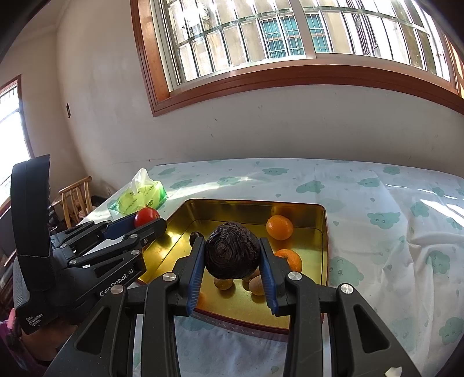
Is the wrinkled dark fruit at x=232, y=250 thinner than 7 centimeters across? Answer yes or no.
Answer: Yes
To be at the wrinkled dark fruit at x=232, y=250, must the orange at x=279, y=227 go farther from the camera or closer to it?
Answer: Closer
